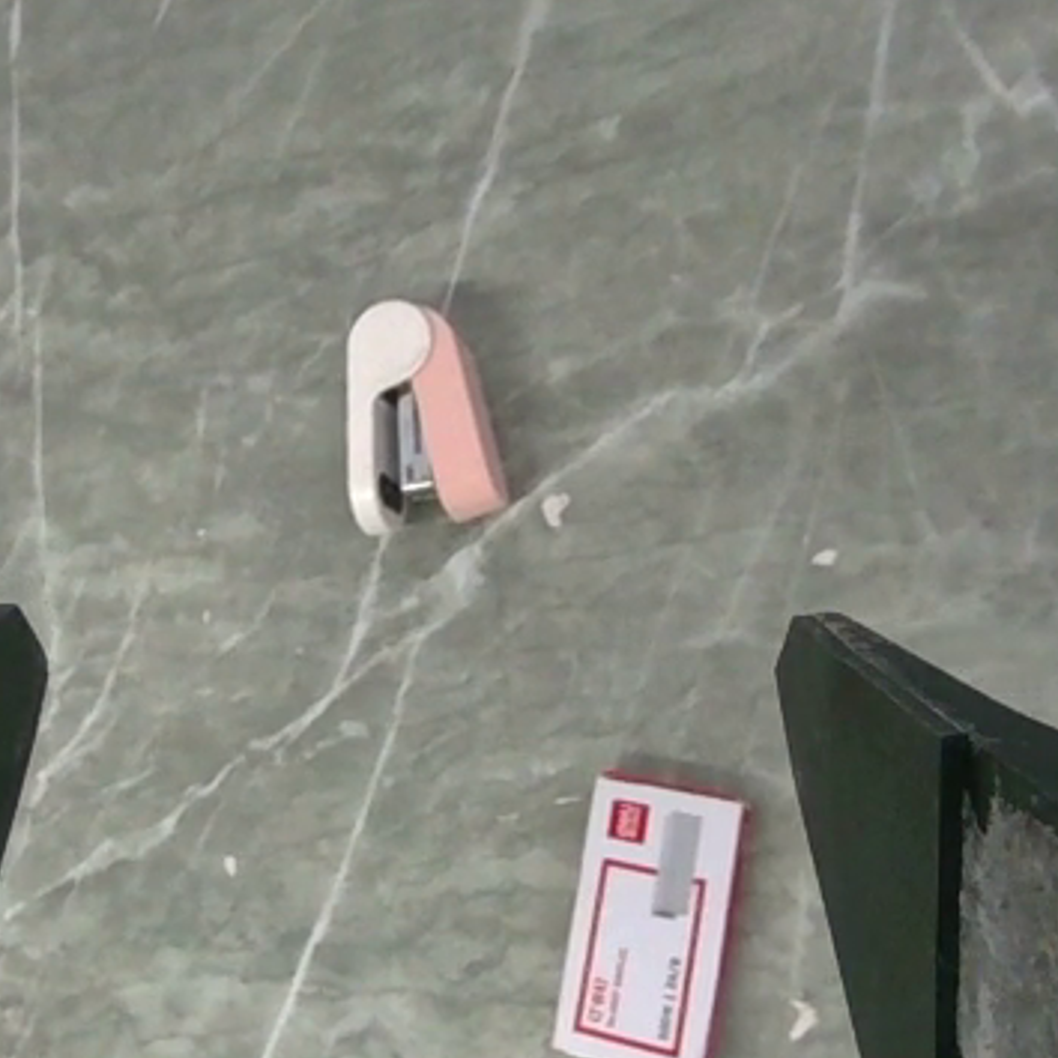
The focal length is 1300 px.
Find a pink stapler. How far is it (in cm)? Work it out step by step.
Location: (419, 437)
Opposite edges: (398, 303), (430, 500)
Apparent span = sqrt((430 - 398)**2 + (500 - 303)**2) = 200 px
True span ~ 5.9 cm
Depth = focal length * true span / apparent span = 1300 * 5.9 / 200 = 38.4 cm
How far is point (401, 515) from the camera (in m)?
0.386
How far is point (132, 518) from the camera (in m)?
0.424
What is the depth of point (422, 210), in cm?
41.7
